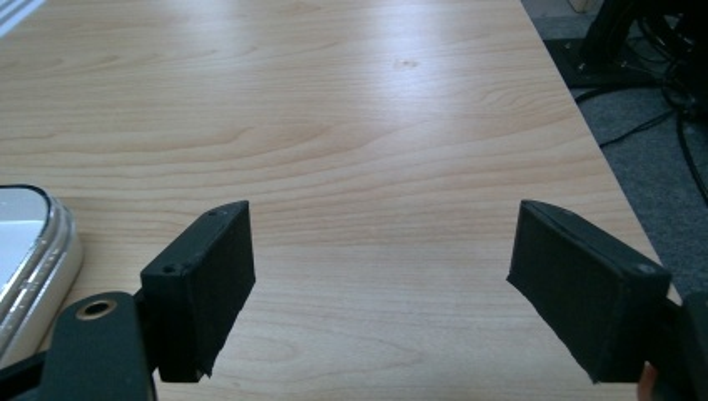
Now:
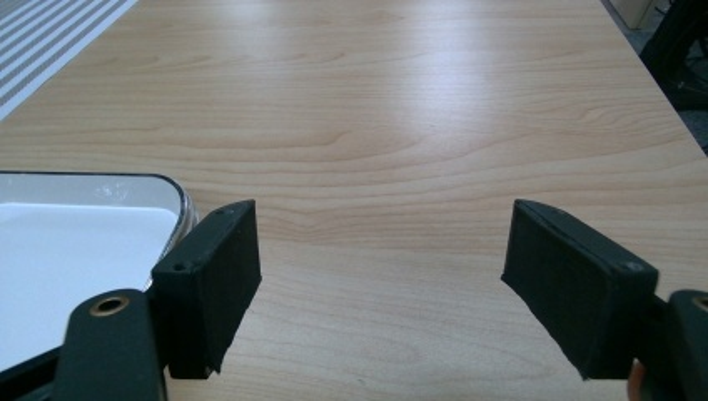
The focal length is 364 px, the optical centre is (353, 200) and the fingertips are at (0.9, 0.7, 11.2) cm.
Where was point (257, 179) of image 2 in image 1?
[156, 183]
